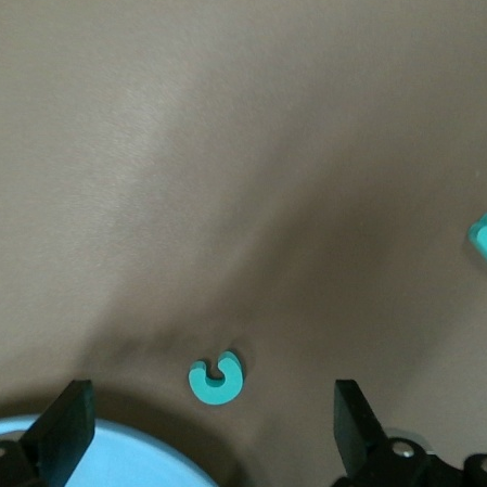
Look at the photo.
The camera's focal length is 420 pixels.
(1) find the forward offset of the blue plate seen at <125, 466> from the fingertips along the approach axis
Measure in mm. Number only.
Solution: 30
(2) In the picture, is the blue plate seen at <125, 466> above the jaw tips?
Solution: no
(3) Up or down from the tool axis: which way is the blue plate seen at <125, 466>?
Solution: down
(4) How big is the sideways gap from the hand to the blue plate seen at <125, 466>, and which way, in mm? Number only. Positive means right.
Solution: -45
